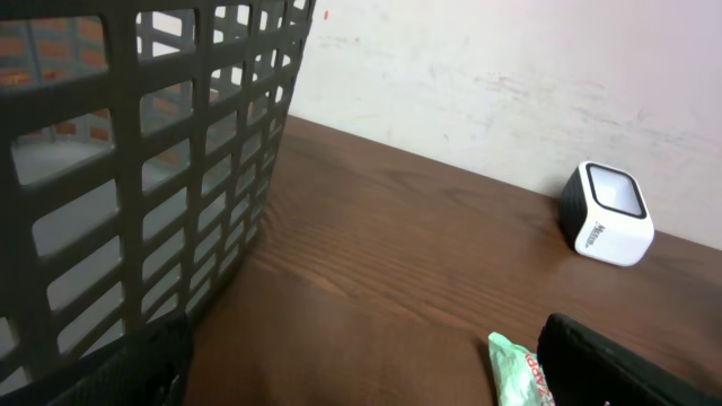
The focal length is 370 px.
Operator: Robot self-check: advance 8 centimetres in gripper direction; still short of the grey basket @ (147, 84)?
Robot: no
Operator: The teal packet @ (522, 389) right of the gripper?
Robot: yes
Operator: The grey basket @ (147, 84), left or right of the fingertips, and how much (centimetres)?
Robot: Looks like 6.1 centimetres left.
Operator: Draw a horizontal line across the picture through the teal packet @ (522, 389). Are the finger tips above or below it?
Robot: The finger tips appear above the teal packet @ (522, 389) in the picture.
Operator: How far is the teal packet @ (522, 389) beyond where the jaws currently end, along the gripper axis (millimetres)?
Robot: Around 103 millimetres to go.
